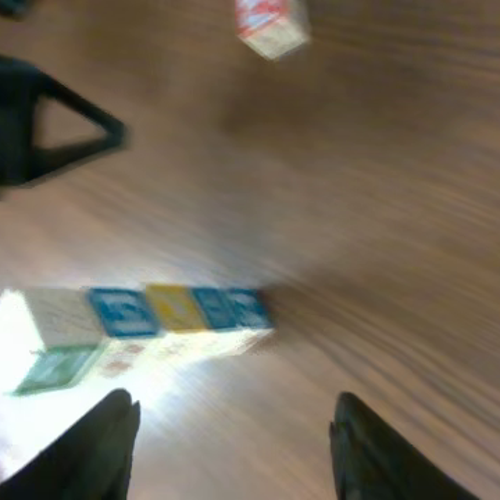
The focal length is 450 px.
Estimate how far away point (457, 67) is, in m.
0.228
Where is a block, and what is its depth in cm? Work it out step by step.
Position in the image: (42, 335)
Edge pixels: (34, 287), (51, 389)
Apparent size = sqrt((51 - 34)^2 + (389 - 287)^2) = 103 px
Real size: about 4.0 cm
Depth = focal length * real size / apparent size = 450 * 4.0 / 103 = 17.5 cm
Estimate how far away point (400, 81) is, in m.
0.244
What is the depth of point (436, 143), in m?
0.230
